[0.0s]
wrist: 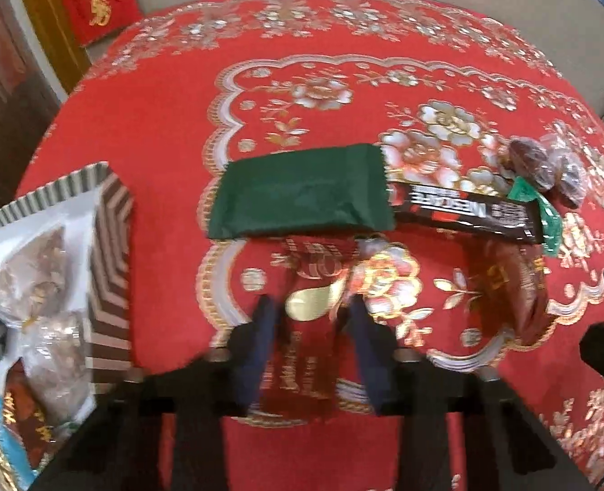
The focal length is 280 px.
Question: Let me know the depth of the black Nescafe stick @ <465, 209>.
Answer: 11.9 centimeters.

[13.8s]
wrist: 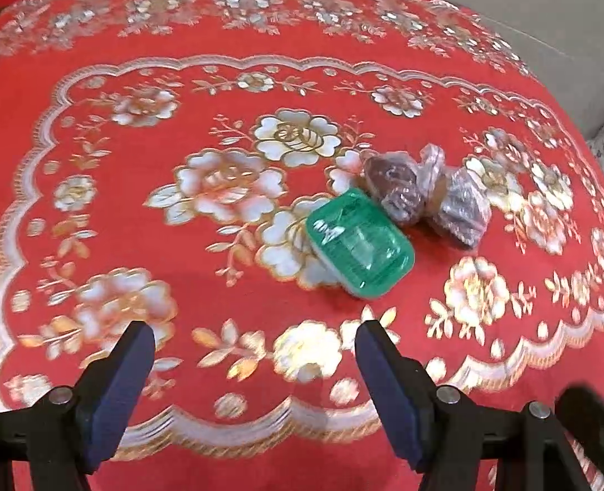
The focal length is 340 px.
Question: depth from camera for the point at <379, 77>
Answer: 27.7 centimeters.

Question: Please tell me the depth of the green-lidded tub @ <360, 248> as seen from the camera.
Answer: 16.5 centimeters.

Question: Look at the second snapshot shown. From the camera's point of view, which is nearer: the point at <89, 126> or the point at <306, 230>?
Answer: The point at <306, 230>.

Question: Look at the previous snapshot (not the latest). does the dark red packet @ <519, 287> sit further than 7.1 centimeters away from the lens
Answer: Yes.

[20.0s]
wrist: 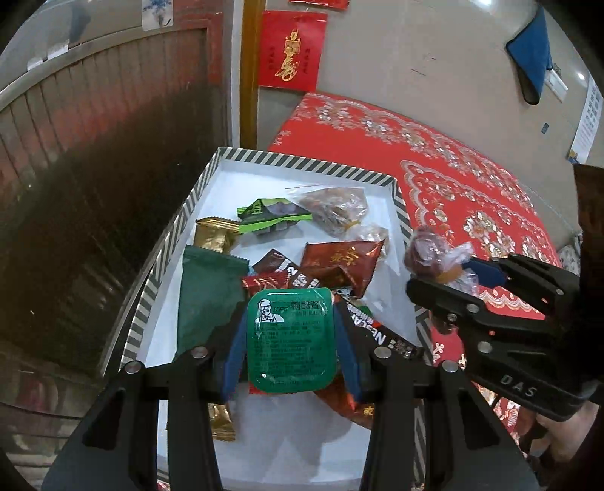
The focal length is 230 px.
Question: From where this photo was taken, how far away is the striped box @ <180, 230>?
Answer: 19.4 centimeters.

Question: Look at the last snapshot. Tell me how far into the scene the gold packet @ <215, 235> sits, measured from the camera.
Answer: 19.1 centimeters.

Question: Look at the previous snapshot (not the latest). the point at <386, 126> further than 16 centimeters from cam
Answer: Yes.

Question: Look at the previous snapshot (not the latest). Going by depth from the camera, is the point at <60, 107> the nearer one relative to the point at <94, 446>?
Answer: No.

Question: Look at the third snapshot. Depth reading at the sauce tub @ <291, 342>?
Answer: 10.7 centimeters.

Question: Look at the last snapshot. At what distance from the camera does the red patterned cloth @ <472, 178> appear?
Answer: 41.3 centimeters.

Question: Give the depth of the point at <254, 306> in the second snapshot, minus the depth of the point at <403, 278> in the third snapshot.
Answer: -5.5 centimeters.

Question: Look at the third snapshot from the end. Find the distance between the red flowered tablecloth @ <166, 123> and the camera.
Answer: 18.5 centimeters.

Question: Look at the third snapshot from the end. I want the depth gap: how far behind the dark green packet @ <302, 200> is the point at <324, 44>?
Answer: 9.9 centimeters.

